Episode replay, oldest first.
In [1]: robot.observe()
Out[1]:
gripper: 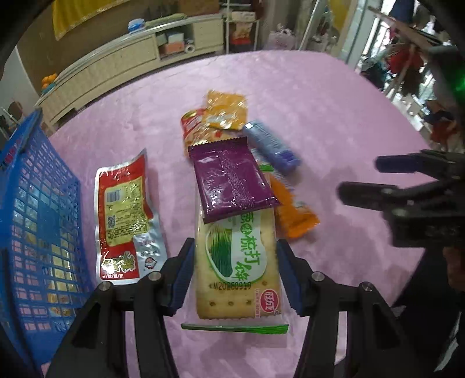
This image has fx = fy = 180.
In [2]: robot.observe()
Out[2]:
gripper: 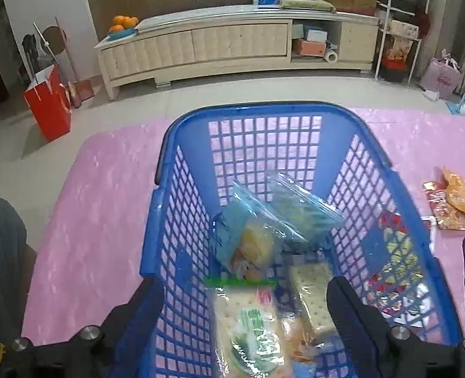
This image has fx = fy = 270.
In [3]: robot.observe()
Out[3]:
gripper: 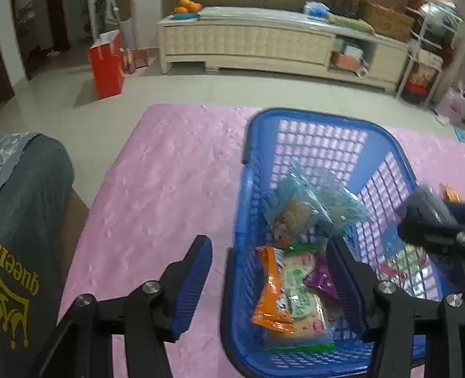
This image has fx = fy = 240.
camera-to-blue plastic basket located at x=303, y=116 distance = 26.3 centimeters
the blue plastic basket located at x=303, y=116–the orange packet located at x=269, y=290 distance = 19.2 centimeters
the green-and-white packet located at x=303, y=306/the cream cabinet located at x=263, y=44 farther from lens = the cream cabinet
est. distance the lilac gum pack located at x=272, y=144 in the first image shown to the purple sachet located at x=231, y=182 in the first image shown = 9.5 centimeters
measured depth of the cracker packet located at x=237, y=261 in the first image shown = 10.5 centimeters
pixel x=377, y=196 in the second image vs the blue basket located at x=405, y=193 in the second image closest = the blue basket located at x=405, y=193 in the second image
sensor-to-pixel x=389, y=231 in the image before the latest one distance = 17.4 centimeters
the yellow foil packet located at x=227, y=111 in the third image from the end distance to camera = 22.4 centimeters
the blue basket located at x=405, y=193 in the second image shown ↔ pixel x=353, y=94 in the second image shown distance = 143.4 centimeters
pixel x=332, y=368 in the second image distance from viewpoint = 19.0 centimeters
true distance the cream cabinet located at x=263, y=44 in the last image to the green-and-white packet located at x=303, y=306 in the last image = 152.3 centimeters
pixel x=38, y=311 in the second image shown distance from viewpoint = 24.0 centimeters
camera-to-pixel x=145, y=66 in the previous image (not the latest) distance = 141.1 centimeters
